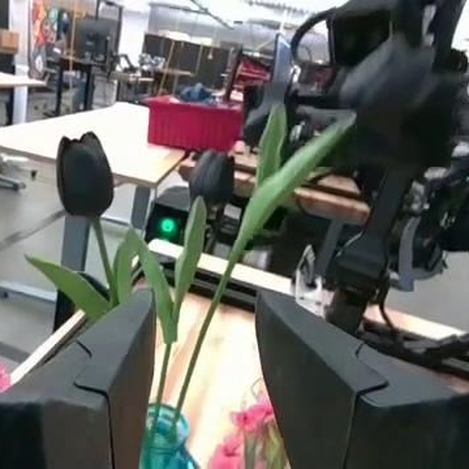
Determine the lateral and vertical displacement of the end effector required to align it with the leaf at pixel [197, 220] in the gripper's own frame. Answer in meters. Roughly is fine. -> right by 0.01 m, down by 0.04 m
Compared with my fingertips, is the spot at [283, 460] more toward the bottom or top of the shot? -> bottom
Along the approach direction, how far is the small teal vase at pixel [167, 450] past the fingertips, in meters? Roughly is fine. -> 0.14 m
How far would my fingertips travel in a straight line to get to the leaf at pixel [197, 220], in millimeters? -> 206 mm
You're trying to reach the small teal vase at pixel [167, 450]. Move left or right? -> left
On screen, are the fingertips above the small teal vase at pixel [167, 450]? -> yes
